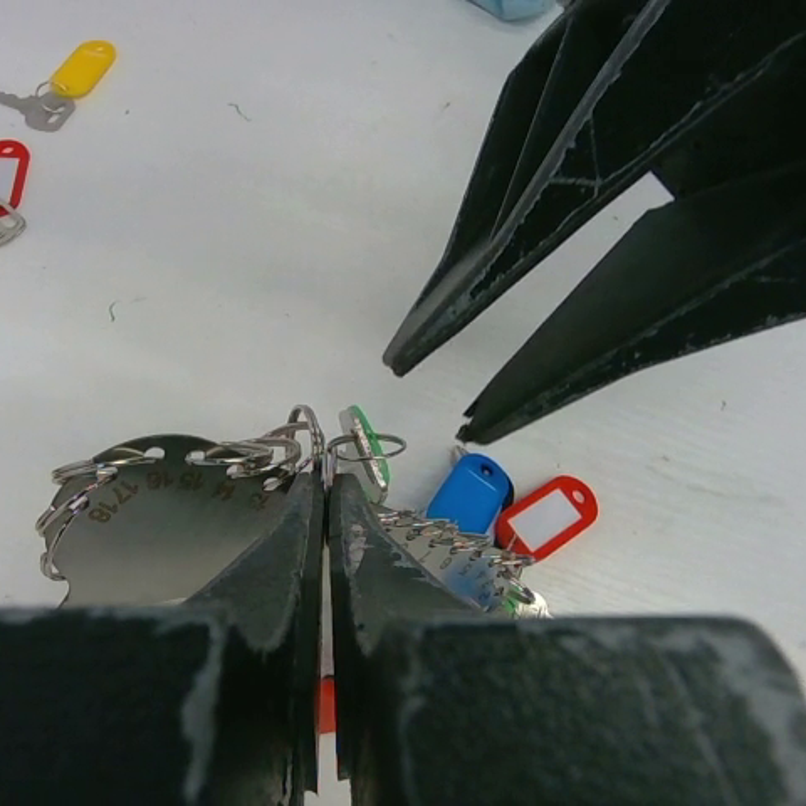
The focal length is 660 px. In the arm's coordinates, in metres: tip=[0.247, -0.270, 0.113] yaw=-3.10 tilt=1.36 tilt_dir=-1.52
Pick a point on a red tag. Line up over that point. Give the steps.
Red tag: at (534, 528)
Where the gripper would land: (332, 583)
Error right in the image ≈ 0.077 m
Error up in the image ≈ 0.021 m
Image right, in the arm's axes = (cos(yaw), sin(yaw)) = (cos(-3.10), sin(-3.10)) = (-0.999, -0.042)
Image up, in the arm's axes = (-sin(yaw), cos(yaw)) = (0.042, -0.999)
Move = error right × image right + error up × image up = 0.077 × (-0.999, -0.042) + 0.021 × (0.042, -0.999) = (-0.076, -0.024) m
New position = tip + move = (0.247, -0.270) + (-0.076, -0.024) = (0.171, -0.294) m
Length of the move = √((-0.076)² + (-0.024)²) = 0.080 m
Lined up to begin with (within 0.02 m)? 0.080 ≥ 0.02, so no
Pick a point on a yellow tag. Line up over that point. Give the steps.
Yellow tag: at (86, 66)
Where the gripper would land: (332, 583)
Error right in the image ≈ -0.132 m
Error up in the image ≈ 0.271 m
Image right, in the arm's axes = (cos(yaw), sin(yaw)) = (cos(-3.10), sin(-3.10)) = (-0.999, -0.042)
Image up, in the arm's axes = (-sin(yaw), cos(yaw)) = (0.042, -0.999)
Move = error right × image right + error up × image up = -0.132 × (-0.999, -0.042) + 0.271 × (0.042, -0.999) = (0.143, -0.265) m
New position = tip + move = (0.247, -0.270) + (0.143, -0.265) = (0.390, -0.535) m
Length of the move = √(0.143² + (-0.265)²) = 0.301 m
Lined up to begin with (within 0.02 m)? 0.301 ≥ 0.02, so no
